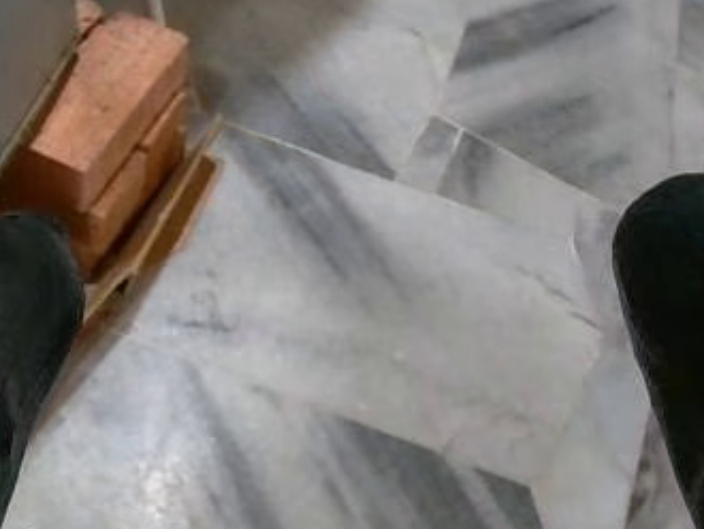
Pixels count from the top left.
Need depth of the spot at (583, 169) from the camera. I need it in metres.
1.141 metres.
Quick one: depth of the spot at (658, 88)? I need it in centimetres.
126.3 centimetres.
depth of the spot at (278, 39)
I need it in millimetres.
Its depth is about 1152 millimetres.
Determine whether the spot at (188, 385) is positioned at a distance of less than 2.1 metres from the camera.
Yes
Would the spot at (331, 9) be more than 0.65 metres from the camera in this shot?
Yes
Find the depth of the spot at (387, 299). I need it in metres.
Approximately 0.969 metres.
